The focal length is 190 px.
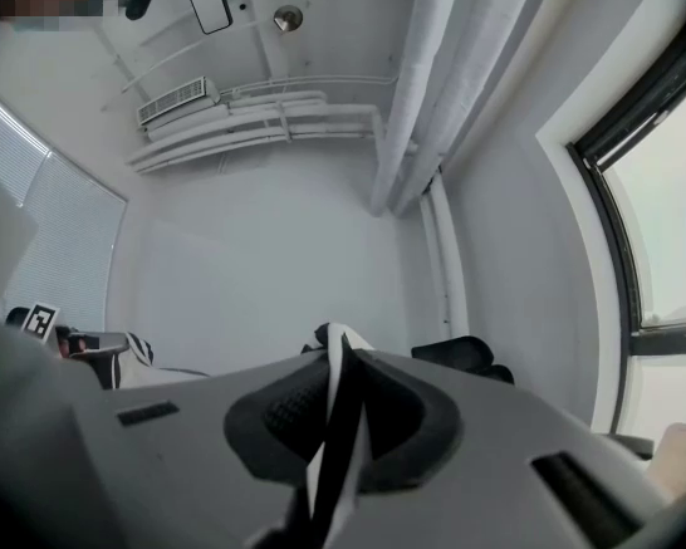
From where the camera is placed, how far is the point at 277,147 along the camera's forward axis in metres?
1.78

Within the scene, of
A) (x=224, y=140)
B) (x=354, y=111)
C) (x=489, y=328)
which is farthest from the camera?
(x=224, y=140)

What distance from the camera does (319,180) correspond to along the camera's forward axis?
169.1cm

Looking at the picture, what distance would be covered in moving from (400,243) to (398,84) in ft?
3.86

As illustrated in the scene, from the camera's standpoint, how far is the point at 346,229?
1.60 metres

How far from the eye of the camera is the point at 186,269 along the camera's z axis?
153.9 centimetres

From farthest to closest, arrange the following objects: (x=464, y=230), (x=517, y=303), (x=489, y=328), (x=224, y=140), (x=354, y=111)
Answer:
(x=224, y=140), (x=354, y=111), (x=464, y=230), (x=489, y=328), (x=517, y=303)

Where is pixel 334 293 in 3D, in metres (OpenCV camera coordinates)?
(-0.065, 0.150, 1.504)

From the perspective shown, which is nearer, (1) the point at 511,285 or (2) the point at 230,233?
(1) the point at 511,285

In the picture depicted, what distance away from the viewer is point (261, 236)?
158.9cm

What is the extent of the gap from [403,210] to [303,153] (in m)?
1.22

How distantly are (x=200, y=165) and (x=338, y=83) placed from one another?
1854 millimetres

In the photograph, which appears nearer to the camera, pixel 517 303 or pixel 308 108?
pixel 517 303

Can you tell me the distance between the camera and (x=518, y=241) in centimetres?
69.6

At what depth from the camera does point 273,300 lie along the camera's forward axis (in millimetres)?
1492

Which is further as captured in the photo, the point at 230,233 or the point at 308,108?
the point at 230,233

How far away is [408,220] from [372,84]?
1.41 meters

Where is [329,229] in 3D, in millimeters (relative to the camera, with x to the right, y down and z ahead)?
(-114, -389, 1597)

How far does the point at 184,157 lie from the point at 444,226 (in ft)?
8.32

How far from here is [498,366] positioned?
2.094 feet

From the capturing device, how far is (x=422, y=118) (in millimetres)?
1011

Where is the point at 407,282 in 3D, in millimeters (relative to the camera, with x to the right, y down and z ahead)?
(528, 66, 1511)

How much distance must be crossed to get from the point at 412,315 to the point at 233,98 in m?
2.60
